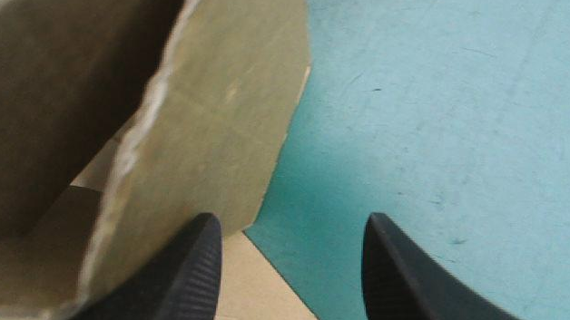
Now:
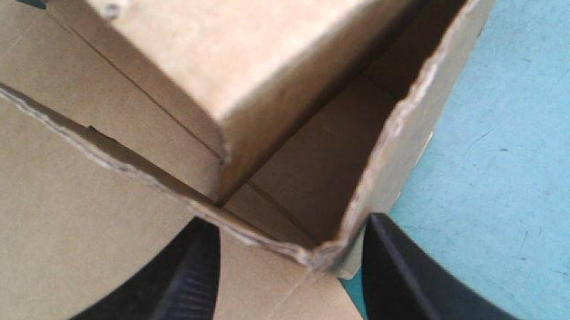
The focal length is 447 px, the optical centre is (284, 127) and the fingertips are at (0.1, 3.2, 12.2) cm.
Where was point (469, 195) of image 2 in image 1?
[348, 138]
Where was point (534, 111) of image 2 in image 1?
[403, 48]
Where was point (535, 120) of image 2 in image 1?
[404, 56]
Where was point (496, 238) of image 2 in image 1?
[375, 177]
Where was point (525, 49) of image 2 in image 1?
out of view
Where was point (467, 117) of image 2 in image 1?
[341, 59]
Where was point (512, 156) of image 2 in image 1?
[385, 95]
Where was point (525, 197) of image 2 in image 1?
[400, 134]
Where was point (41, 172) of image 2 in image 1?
out of view
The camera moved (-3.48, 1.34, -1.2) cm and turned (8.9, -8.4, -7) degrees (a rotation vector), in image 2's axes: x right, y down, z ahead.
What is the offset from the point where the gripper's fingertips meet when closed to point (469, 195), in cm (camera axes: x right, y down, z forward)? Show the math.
Same point in image 1: (348, 138)
Lens distortion: small
With the camera's turn undone = (348, 138) rotated by (-8.9, 8.4, 7) degrees = (412, 222)
Shift in x = 412 − 469 = -57 px
Pixels from centre = 412 − 284 = 128 px
Depth = (focal length × move right − pixels from centre × move ahead) ÷ shift = (447 × (-3.48) − 128 × (-1.2)) ÷ (-57) = (-1555.56 − (-153.6)) ÷ (-57) = -1401.96 ÷ (-57) = 24.6 cm
Right of the camera = (x − centre x) × depth ÷ focal length = (469 − 284) × 24.6 ÷ 447 = 10.2 cm
Down from the camera = (y − centre y) × depth ÷ focal length = (195 − 127) × 24.6 ÷ 447 = 3.7 cm
Offset = (right, down, depth) − fingertips = (10.2, 3.7, 24.6) − (0.1, 3.2, 12.2) = (10.1, 0.5, 12.4) cm
Between the fingers? no
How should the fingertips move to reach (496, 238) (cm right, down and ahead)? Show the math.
Same point in image 1: (375, 177)
Lens distortion: small
With the camera's turn undone = (375, 177) rotated by (-8.9, 8.4, 7) degrees = (438, 269)
Shift in x = 438 − 496 = -58 px
Pixels from centre = 438 − 284 = 154 px
Depth = (focal length × move right − pixels from centre × move ahead) ÷ shift = (447 × (-3.48) − 154 × (-1.2)) ÷ (-58) = (-1555.56 − (-184.8)) ÷ (-58) = -1370.76 ÷ (-58) = 23.6 cm
Right of the camera = (x − centre x) × depth ÷ focal length = (496 − 284) × 23.6 ÷ 447 = 11.2 cm
Down from the camera = (y − centre y) × depth ÷ focal length = (238 − 127) × 23.6 ÷ 447 = 5.9 cm
Offset = (right, down, depth) − fingertips = (11.2, 5.9, 23.6) − (0.1, 3.2, 12.2) = (11.1, 2.7, 11.4) cm
Between the fingers? no
